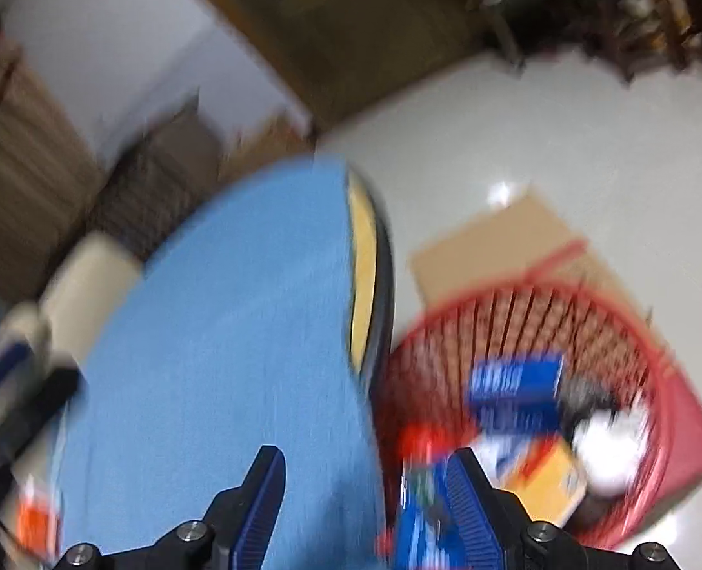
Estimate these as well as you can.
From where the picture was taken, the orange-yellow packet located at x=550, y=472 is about 20.8 centimeters away.
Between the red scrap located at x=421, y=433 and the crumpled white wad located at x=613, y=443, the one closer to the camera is the crumpled white wad.
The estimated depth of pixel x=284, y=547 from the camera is 22.0 centimeters.
